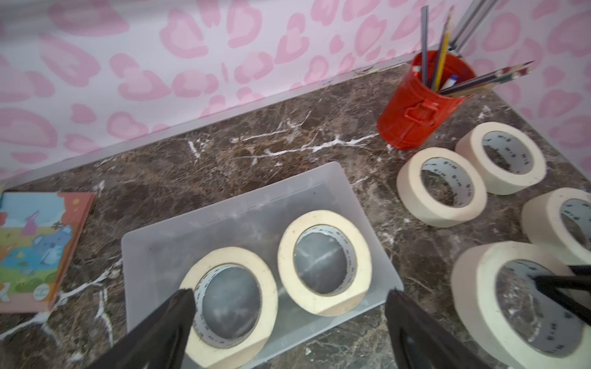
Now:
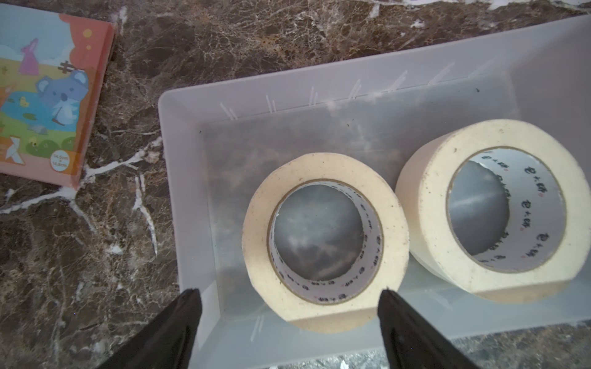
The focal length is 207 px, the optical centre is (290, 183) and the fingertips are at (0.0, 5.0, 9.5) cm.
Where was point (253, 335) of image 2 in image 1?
out of view
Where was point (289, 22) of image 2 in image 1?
[207, 173]
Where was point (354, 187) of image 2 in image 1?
[241, 264]
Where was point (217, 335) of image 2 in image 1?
out of view
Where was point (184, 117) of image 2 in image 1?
[138, 243]
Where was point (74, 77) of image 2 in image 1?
[62, 231]
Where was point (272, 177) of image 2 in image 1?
[192, 269]
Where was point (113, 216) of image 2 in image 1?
[78, 328]
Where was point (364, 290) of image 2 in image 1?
[253, 329]
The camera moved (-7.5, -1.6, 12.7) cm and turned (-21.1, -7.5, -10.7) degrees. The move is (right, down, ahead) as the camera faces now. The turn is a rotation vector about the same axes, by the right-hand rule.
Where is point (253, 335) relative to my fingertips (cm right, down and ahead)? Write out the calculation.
Same point in image 1: out of view, so can't triangulate
Depth ≈ 15.4 cm
Right of the camera ≈ -2.7 cm
Down from the camera ≈ 10.6 cm
Offset = (right, down, depth) − fingertips = (-2.7, 10.6, 15.4) − (0.0, 5.0, 9.5) = (-2.7, 5.6, 5.9) cm
Between the fingers? no
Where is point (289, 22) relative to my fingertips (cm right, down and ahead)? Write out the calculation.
Same point in image 1: (207, 173)
Lens distortion: small, but non-square pixels can throw off triangulation
Depth ≈ 19.3 cm
Right of the camera ≈ -0.1 cm
Down from the camera ≈ -14.1 cm
Offset = (right, down, depth) − fingertips = (-0.1, -14.1, 19.3) − (0.0, 5.0, 9.5) = (-0.1, -19.1, 9.8) cm
Between the fingers? no
